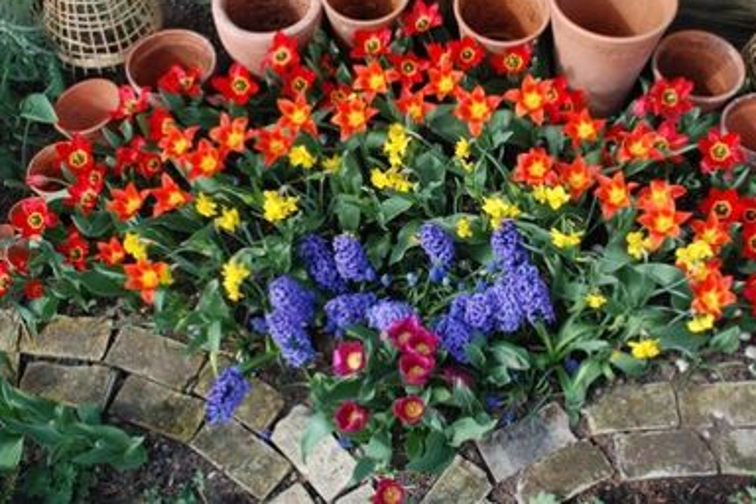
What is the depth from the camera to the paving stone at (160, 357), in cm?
284.6
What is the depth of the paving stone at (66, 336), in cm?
289.1
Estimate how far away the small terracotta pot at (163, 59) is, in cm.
321.3
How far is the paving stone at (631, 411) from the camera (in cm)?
275.0
